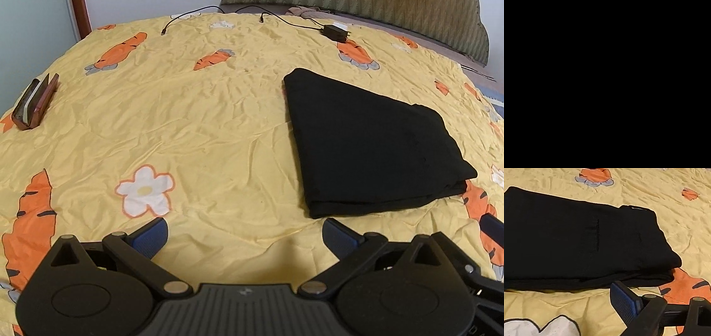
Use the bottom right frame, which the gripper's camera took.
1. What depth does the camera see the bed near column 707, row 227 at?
42.7 cm
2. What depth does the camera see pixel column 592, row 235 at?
30.9 cm
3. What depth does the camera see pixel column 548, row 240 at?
29.0 cm
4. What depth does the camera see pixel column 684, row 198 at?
54.1 cm
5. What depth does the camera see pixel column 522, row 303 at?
21.9 cm
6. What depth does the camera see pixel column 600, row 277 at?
25.3 cm
